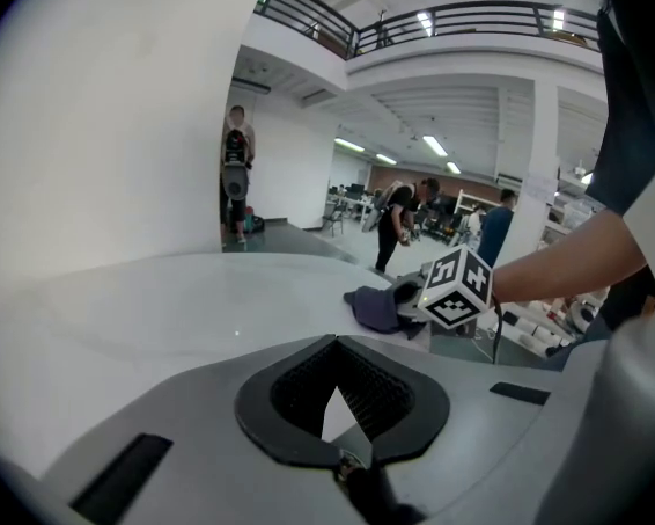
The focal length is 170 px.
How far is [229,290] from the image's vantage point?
0.339 metres

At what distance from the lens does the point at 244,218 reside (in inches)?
99.09

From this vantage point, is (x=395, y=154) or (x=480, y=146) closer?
(x=480, y=146)

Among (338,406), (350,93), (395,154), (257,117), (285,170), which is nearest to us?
(338,406)

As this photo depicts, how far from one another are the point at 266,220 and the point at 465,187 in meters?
5.694

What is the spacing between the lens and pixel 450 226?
462.3cm

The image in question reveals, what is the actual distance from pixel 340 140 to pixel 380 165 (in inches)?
59.18

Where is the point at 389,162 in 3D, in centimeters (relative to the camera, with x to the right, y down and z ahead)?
(191.2, -305.8, 473.3)

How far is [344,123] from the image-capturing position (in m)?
3.514

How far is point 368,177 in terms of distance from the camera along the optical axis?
487.6 cm

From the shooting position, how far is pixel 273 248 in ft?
8.567

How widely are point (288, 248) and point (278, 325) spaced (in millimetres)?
2498

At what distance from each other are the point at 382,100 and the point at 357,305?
139.52 inches

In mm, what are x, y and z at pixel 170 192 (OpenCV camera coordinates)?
(-406, -172, 343)

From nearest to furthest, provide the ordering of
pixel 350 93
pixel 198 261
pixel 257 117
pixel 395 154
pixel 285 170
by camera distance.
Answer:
pixel 198 261 → pixel 350 93 → pixel 257 117 → pixel 285 170 → pixel 395 154

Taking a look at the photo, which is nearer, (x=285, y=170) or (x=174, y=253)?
(x=174, y=253)

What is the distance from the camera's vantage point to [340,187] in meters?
4.570

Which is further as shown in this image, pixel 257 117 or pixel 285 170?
pixel 285 170

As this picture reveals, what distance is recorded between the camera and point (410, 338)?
11.45 inches

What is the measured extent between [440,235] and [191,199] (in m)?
5.915

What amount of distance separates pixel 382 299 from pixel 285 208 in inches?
142.60

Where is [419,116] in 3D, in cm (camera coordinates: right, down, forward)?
(171.8, -269.8, 240.5)

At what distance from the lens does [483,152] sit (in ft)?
8.828
